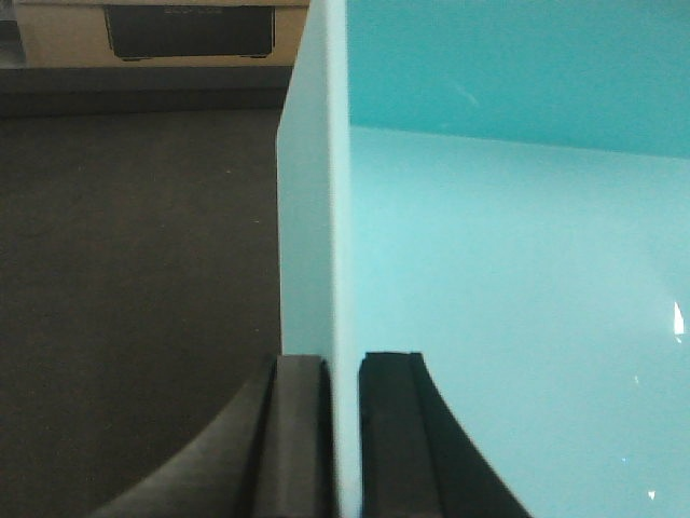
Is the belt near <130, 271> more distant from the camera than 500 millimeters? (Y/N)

Y

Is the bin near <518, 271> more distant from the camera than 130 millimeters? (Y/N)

Y

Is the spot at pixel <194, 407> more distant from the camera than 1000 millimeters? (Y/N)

N

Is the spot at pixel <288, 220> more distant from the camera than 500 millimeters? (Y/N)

N

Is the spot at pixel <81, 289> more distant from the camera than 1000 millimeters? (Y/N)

N

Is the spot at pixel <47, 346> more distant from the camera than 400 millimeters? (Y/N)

Y

